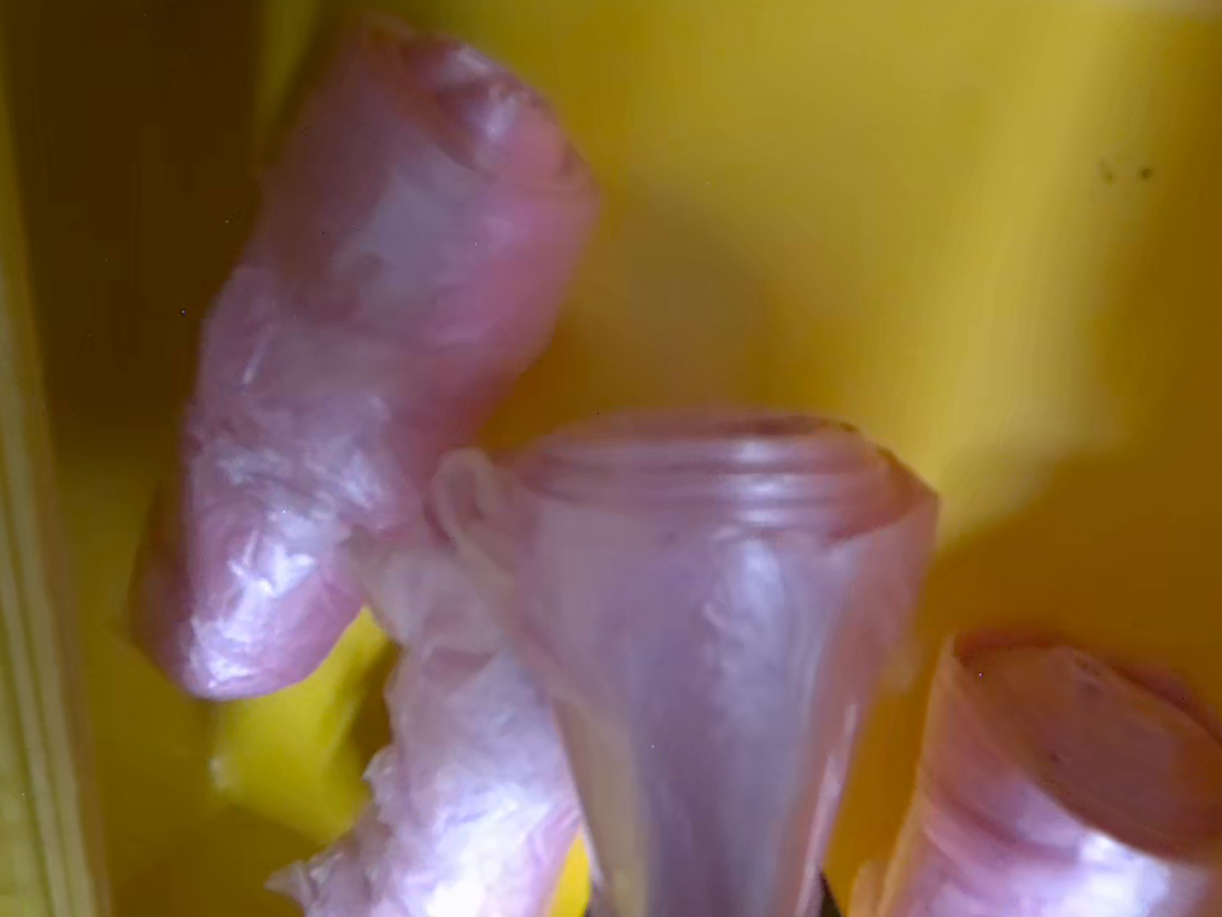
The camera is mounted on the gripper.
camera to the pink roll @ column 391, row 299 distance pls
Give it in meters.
Looking through the camera, the pink roll @ column 391, row 299 is about 0.098m away.
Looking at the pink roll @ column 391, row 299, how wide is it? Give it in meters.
Width-wise, the pink roll @ column 391, row 299 comes in at 0.036m.
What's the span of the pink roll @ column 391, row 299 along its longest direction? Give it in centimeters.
The span of the pink roll @ column 391, row 299 along its longest direction is 9.4cm.
